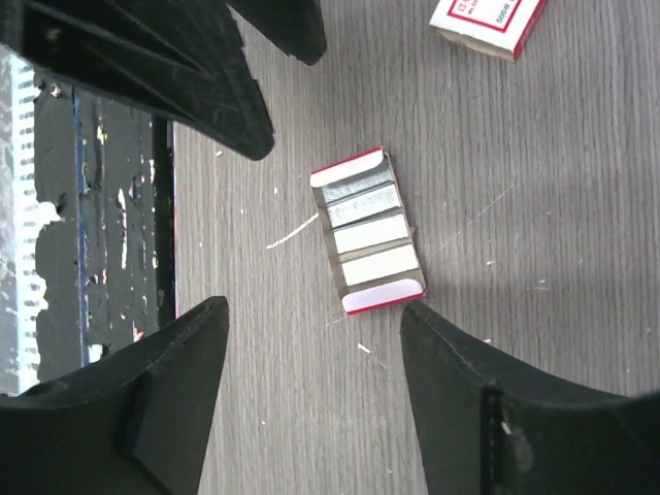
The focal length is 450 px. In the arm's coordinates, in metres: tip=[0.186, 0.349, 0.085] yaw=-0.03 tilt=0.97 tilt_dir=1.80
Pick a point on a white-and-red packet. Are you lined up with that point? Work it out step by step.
White-and-red packet: pixel (488, 25)
Where the gripper would land, going straight down: (358, 298)
Gap right in the image ≈ 0.059 m
Gap up in the image ≈ 0.115 m
Image right, in the arm's axes = (cos(yaw), sin(yaw)) = (cos(-0.03), sin(-0.03)) = (1.000, -0.030)
Image up, in the arm's axes = (-sin(yaw), cos(yaw)) = (0.030, 1.000)
Move = gap right · image right + gap up · image up = 0.059 · (1.000, -0.030) + 0.115 · (0.030, 1.000) = (0.062, 0.113) m
Target = tip + move = (0.186, 0.349) + (0.062, 0.113) = (0.248, 0.462) m
Length of the move = √(0.062² + 0.113²) = 0.129 m
Lined up (within 0.02 m)? 0.129 ≥ 0.02, so no
